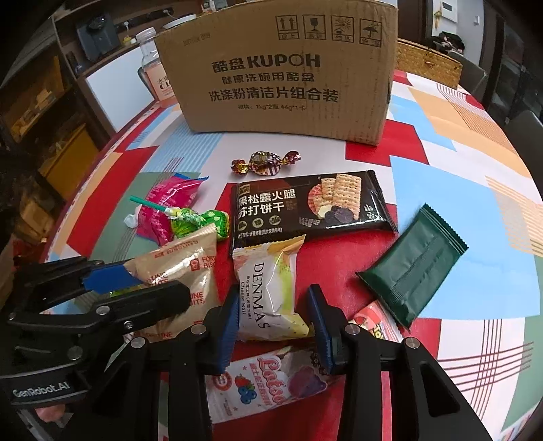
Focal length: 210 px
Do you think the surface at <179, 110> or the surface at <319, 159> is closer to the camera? The surface at <319, 159>
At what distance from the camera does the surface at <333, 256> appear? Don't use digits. Fourteen centimetres
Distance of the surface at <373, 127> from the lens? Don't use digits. Seventeen centimetres
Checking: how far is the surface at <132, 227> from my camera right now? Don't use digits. Eighteen centimetres
